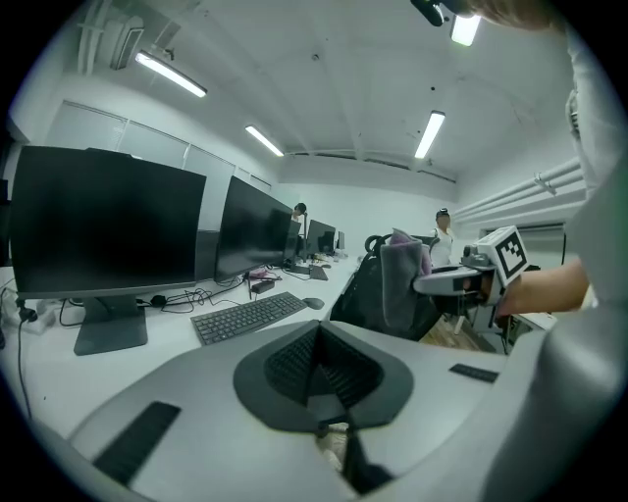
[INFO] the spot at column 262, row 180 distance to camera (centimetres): 390
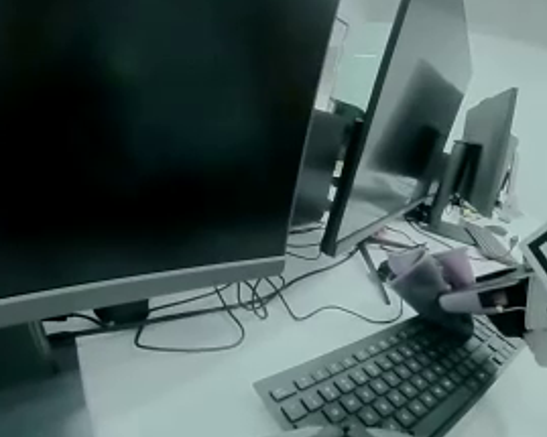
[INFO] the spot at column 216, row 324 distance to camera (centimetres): 34
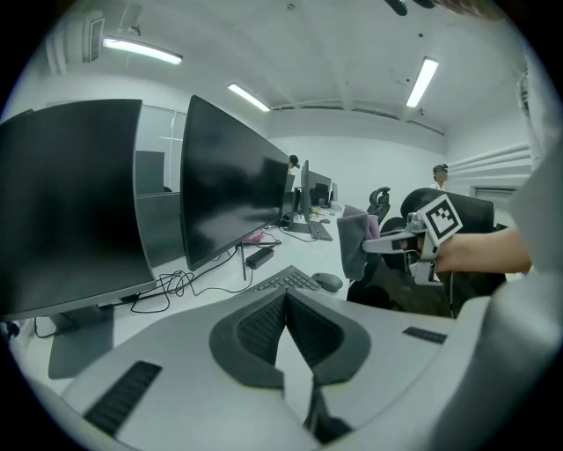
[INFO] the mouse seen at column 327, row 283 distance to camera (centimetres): 40
